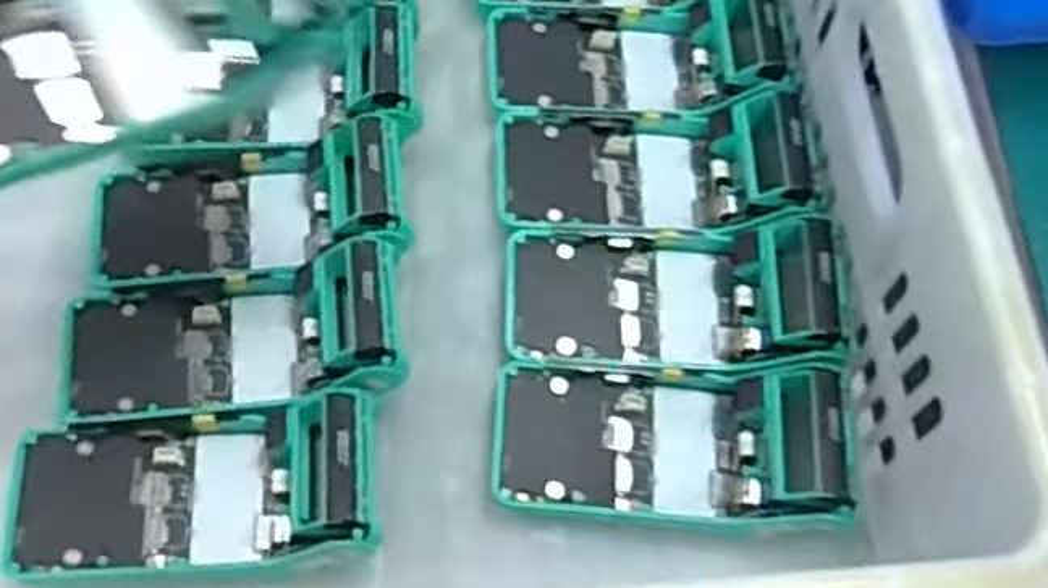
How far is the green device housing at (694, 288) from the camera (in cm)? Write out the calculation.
Endpoints: (503, 310), (840, 288)
True size ≈ 17.0 cm
Apparent size = √((840 - 503)² + (310 - 288)²) = 338 px
Focal length ≈ 1010 px
Depth = focal length · true size / apparent size = 1010 · 17.0 / 338 = 50.8 cm
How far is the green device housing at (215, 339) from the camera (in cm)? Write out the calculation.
Endpoints: (68, 348), (395, 313)
True size ≈ 16.4 cm
Apparent size = √((395 - 68)² + (348 - 313)²) = 329 px
Depth = focal length · true size / apparent size = 1010 · 16.4 / 329 = 50.3 cm
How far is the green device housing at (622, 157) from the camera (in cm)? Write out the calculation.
Endpoints: (497, 183), (809, 149)
True size ≈ 16.9 cm
Apparent size = √((809 - 497)² + (183 - 149)²) = 314 px
Depth = focal length · true size / apparent size = 1010 · 16.9 / 314 = 54.4 cm
